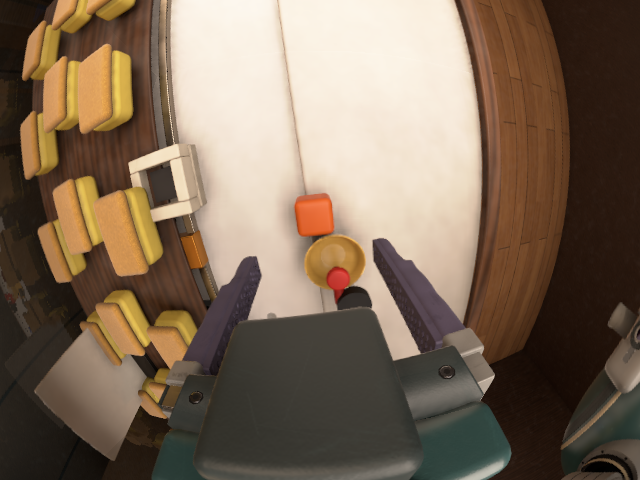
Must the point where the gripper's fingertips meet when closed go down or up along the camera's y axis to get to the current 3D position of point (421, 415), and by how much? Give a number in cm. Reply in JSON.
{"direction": "down", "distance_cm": 2.6}

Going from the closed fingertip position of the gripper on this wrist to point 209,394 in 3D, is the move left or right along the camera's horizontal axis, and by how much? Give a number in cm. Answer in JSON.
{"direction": "left", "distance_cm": 2.7}

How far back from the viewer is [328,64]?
0.280 metres

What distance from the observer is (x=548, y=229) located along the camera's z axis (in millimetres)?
1394

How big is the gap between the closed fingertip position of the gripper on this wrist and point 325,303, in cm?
27.0

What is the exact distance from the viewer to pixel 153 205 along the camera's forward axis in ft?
1.041

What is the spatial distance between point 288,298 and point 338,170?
242 millimetres

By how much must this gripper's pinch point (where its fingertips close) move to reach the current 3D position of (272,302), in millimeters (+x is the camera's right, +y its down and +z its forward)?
(-85, 103, 264)

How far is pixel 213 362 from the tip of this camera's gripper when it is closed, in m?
0.104

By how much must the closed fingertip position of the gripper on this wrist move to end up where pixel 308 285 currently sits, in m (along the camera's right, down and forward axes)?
(-0.017, 0.067, 0.253)

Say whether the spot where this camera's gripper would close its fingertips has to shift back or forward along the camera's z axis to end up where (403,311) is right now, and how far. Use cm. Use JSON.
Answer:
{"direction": "back", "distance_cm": 6.0}

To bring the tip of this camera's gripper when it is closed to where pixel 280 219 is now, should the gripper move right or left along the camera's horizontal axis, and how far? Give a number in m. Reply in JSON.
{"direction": "left", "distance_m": 0.059}

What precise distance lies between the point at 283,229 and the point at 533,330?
2991mm

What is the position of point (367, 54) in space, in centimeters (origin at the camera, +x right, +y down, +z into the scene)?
(6.9, -27.0, 27.4)

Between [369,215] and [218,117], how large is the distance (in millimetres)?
279

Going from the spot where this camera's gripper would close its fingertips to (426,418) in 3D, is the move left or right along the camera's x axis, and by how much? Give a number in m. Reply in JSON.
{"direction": "right", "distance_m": 0.027}

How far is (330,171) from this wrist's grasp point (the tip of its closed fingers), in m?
0.204

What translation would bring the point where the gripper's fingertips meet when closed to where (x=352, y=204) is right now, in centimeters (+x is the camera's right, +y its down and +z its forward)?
(5.2, -6.6, 18.8)

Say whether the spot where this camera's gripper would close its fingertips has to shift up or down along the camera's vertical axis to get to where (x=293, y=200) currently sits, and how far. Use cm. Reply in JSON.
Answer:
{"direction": "up", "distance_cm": 7.4}

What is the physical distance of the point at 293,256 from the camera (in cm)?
40.0
